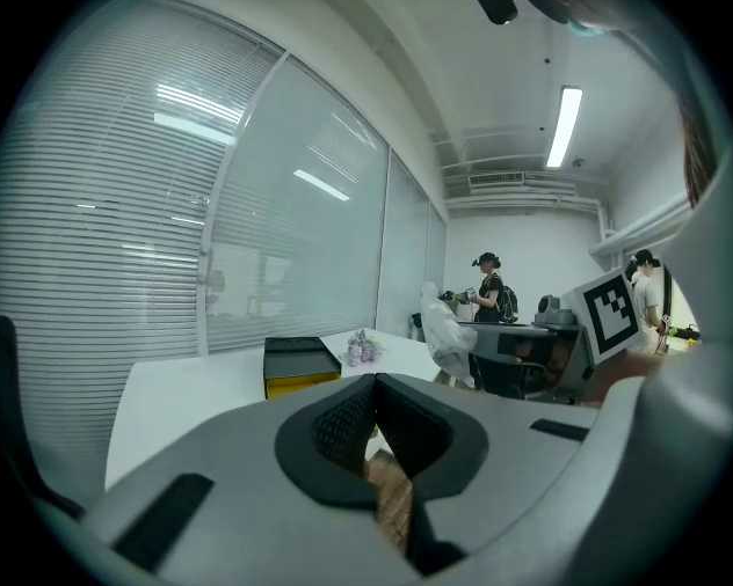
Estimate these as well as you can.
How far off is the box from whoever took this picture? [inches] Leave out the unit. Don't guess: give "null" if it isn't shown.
18.3
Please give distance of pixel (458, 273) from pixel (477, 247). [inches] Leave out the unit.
24.3
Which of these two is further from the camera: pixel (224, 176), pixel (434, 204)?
pixel (434, 204)
